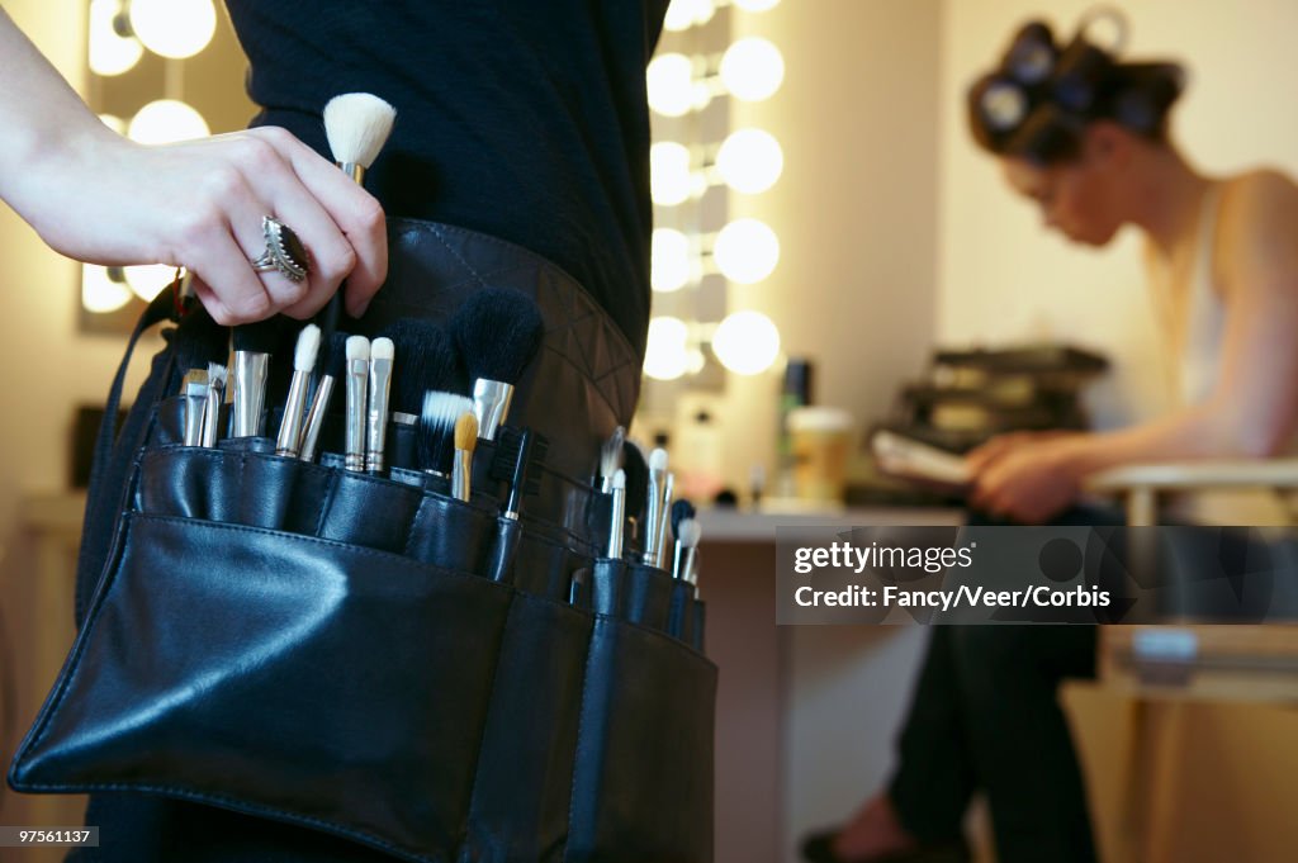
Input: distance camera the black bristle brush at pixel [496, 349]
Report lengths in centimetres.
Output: Around 83.7 cm.
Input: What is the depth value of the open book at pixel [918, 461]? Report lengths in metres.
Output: Around 2.643 m.
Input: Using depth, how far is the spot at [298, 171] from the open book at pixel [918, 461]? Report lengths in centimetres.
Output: Around 193.1 cm.
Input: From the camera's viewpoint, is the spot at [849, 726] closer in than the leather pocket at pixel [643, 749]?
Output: No.
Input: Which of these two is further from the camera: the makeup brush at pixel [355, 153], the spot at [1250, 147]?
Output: The spot at [1250, 147].
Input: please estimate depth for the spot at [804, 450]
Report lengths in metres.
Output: Around 2.855 m.
